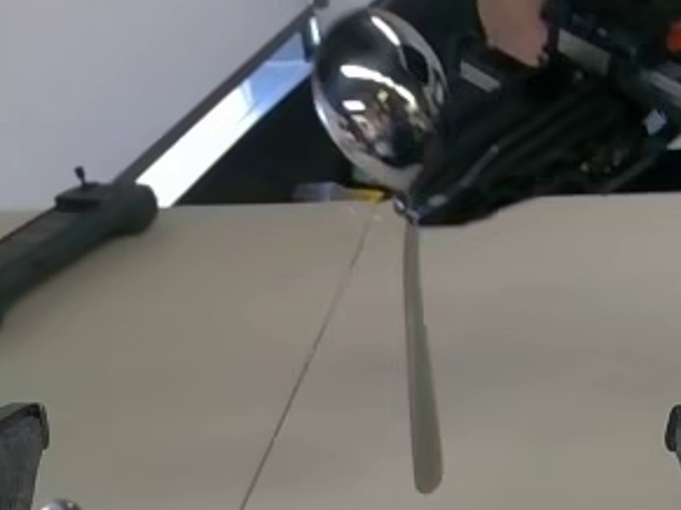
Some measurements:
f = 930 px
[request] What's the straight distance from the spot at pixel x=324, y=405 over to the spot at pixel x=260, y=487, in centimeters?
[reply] ~7.3 cm
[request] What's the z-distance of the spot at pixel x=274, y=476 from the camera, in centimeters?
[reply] ~48.7 cm
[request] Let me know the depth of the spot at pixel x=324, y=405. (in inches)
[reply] ~21.1 in
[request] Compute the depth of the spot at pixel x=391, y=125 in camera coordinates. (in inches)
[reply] ~11.7 in
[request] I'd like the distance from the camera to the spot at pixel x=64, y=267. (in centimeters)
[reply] ~74.7 cm
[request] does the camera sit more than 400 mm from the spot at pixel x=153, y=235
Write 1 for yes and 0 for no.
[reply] 1
